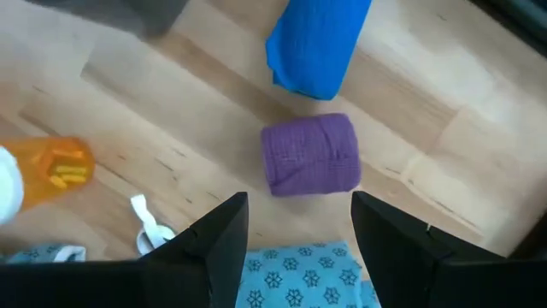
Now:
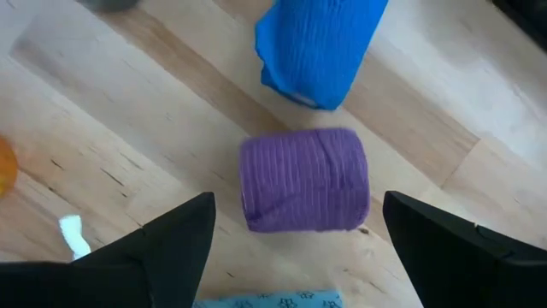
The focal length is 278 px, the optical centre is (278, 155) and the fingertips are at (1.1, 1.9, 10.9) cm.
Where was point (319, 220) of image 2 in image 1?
[323, 185]
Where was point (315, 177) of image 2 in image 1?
[318, 153]
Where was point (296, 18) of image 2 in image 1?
[295, 33]
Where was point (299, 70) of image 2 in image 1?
[301, 73]
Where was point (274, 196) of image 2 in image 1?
[289, 168]
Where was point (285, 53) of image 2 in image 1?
[290, 61]
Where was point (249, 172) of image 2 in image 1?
[269, 152]
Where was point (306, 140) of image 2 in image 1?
[310, 125]
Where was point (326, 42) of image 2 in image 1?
[320, 49]
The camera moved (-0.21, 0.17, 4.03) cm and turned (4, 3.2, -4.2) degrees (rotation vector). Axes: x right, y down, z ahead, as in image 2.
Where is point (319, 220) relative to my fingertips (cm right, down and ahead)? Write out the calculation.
Match in image 1: (323, 185)
Lens distortion: small
Corrected for the turn = (323, 185) rotated by (-4, -3.2, 4.2) degrees = (305, 207)
Disparity in x = 305 - 319 = -14 px
Pixels from centre = 305 - 278 = 27 px
Depth = (focal length × move right - pixels from centre × move ahead) / disparity = (278 × (-0.21) - 27 × 4.03) / (-14) = (-58.38 - 108.81) / (-14) = -167.19 / (-14) = 11.9 cm
Right of the camera = (x - centre x) × depth / focal length = (319 - 278) × 11.9 / 278 = 1.8 cm
Down from the camera = (y - centre y) × depth / focal length = (220 - 155) × 11.9 / 278 = 2.8 cm
From the fingertips = (right, down, depth) - fingertips = (1.8, 2.8, 11.9) - (1.1, 1.9, 10.9) = (0.7, 0.9, 1.0) cm
Would the fingertips close on that exact spot? maybe
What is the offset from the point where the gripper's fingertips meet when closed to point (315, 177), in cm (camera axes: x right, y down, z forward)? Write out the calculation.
Match in image 1: (318, 153)
Lens distortion: small
Corrected for the turn = (318, 153) rotated by (-4, -3.2, 4.2) degrees = (302, 175)
Disparity in x = 302 - 315 = -13 px
Pixels from centre = 302 - 278 = 24 px
Depth = (focal length × move right - pixels from centre × move ahead) / disparity = (278 × (-0.21) - 24 × 4.03) / (-13) = (-58.38 - 96.72) / (-13) = -155.1 / (-13) = 11.9 cm
Right of the camera = (x - centre x) × depth / focal length = (315 - 278) × 11.9 / 278 = 1.6 cm
Down from the camera = (y - centre y) × depth / focal length = (177 - 155) × 11.9 / 278 = 0.9 cm
From the fingertips = (right, down, depth) - fingertips = (1.6, 0.9, 11.9) - (1.1, 1.9, 10.9) = (0.5, -1.0, 1.0) cm
Would the fingertips close on that exact spot? maybe
